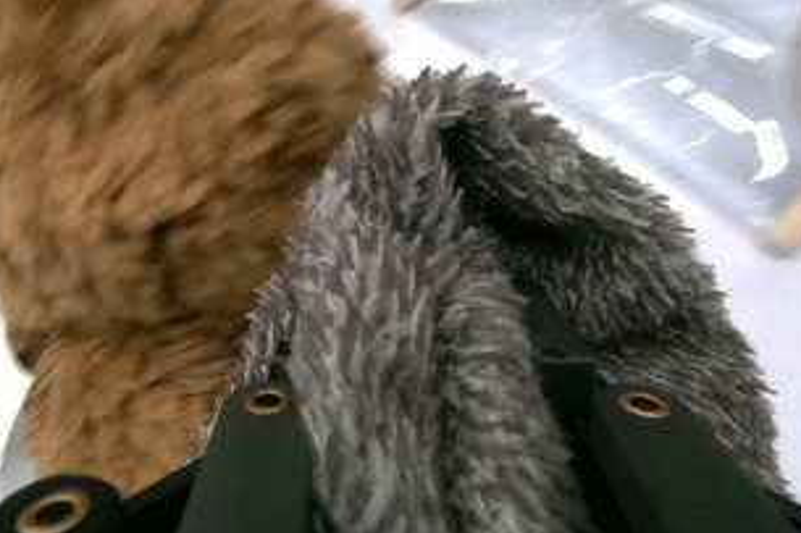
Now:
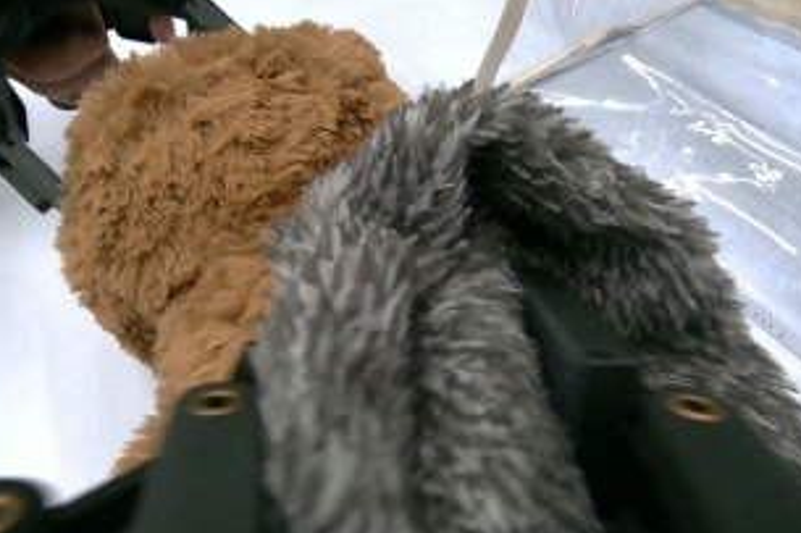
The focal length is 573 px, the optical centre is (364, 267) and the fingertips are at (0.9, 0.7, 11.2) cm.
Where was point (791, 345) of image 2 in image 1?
[701, 191]
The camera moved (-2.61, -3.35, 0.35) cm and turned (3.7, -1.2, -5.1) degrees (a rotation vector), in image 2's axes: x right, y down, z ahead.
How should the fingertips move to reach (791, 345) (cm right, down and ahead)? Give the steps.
In image 1: (701, 191)
Lens distortion: small
With the camera's turn undone = (701, 191) rotated by (-3.7, 1.2, 5.1) degrees = (720, 259)
Shift in y = 259 − 345 = -86 px
Pixels from centre = 259 − 267 = -8 px
Depth = (focal length × move down − pixels from centre × move ahead) / shift = (573 × (-3.35) − (-8) × 0.35) / (-86) = (-1919.55 − (-2.8)) / (-86) = -1916.75 / (-86) = 22.3 cm
Right of the camera ≈ 16.8 cm
Down from the camera ≈ 3.1 cm
Offset = (right, down, depth) − fingertips = (16.8, 3.1, 22.3) − (0.9, 0.7, 11.2) = (15.9, 2.4, 11.1) cm
Would the fingertips close on that exact spot? no
